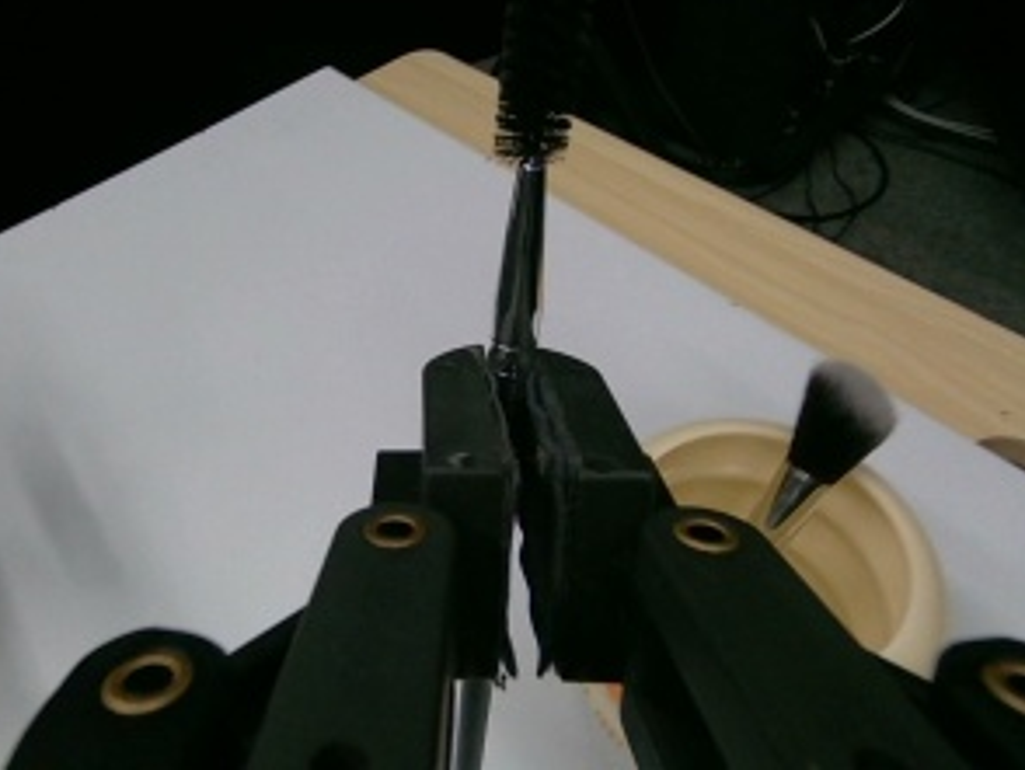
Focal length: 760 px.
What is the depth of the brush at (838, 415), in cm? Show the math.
True span ≈ 4.3 cm
Endpoints: (771, 483), (875, 379)
Span in pixels = √((875 − 771)² + (483 − 379)²) = 147 px
Depth = focal length × true span / span in pixels = 760 × 4.3 / 147 = 22.2 cm
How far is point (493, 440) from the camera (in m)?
0.08
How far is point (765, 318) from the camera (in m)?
0.42
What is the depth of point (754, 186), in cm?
143.2
